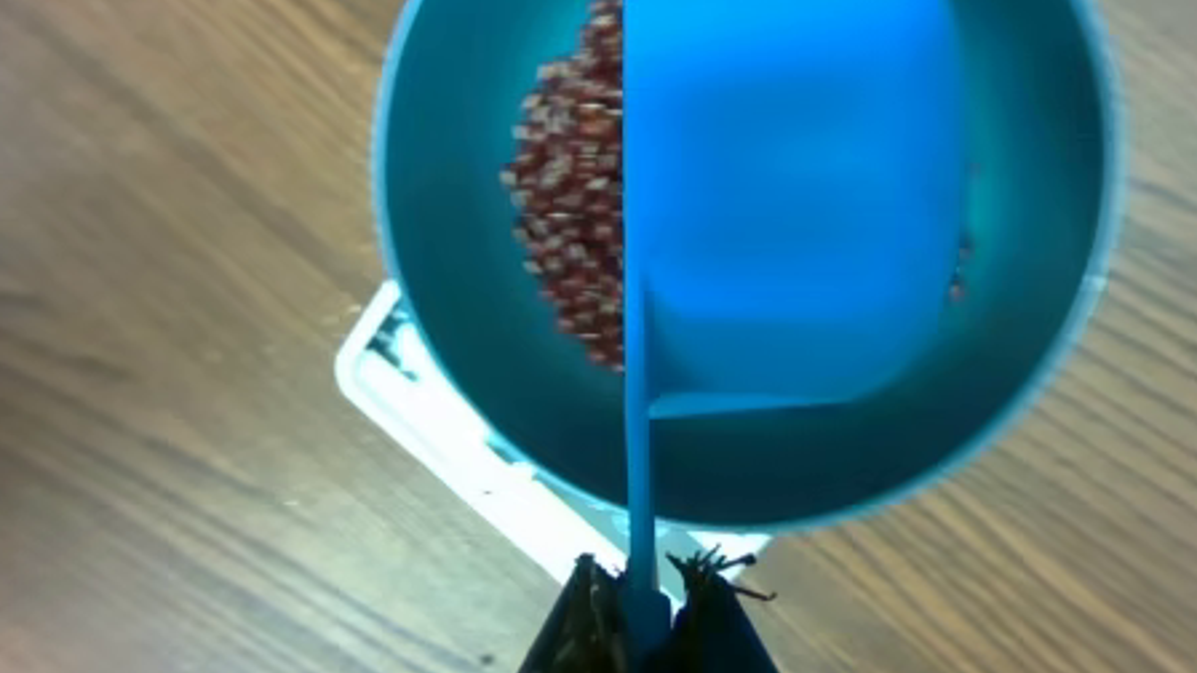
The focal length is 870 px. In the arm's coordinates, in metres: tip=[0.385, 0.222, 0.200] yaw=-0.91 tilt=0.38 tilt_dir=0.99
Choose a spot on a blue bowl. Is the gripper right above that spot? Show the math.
Blue bowl: at (762, 471)
Going straight down, the gripper lands at: (753, 355)
Offset right in the picture ≈ 0.006 m
Offset up in the picture ≈ -0.019 m
Picture right, in the arm's axes = (cos(yaw), sin(yaw)) = (cos(-0.91), sin(-0.91)) = (0.614, -0.790)
Picture up, in the arm's axes = (-sin(yaw), cos(yaw)) = (0.790, 0.614)
Move = offset right · picture right + offset up · picture up = 0.006 · (0.614, -0.790) + (-0.019) · (0.790, 0.614) = (-0.011, -0.016) m
Goal = tip + move = (0.385, 0.222) + (-0.011, -0.016) = (0.374, 0.206) m
Length of the move = √((-0.011)² + (-0.016)²) = 0.019 m
Lined up (within 0.02 m)? 0.019 < 0.02, so yes
